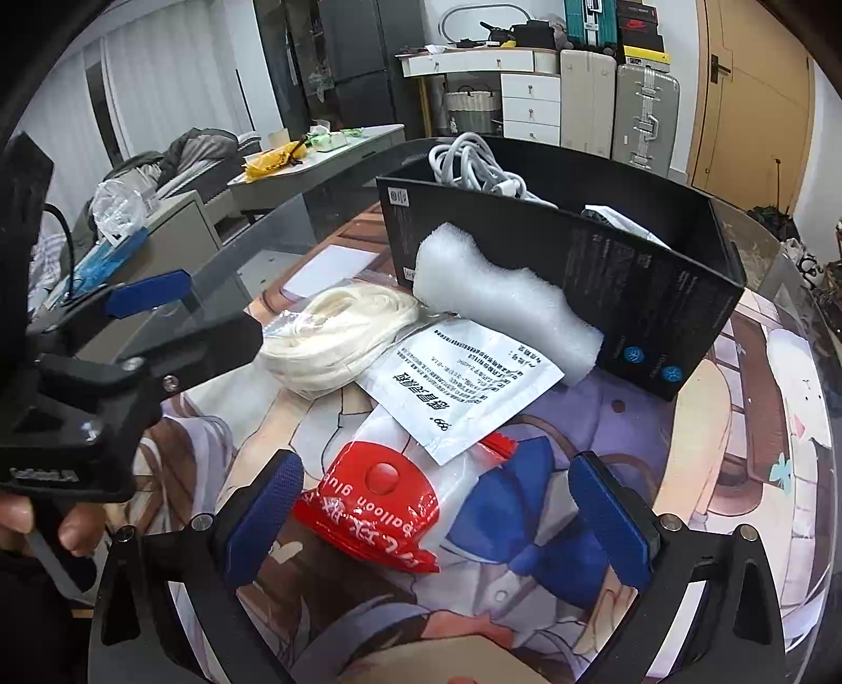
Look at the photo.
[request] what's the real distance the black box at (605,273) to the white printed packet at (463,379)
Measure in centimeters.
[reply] approximately 7.2 centimetres
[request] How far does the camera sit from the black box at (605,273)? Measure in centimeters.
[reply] approximately 11.2 centimetres
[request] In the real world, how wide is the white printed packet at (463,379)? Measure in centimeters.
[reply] approximately 5.6 centimetres
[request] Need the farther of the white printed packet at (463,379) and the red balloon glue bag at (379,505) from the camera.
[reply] the white printed packet
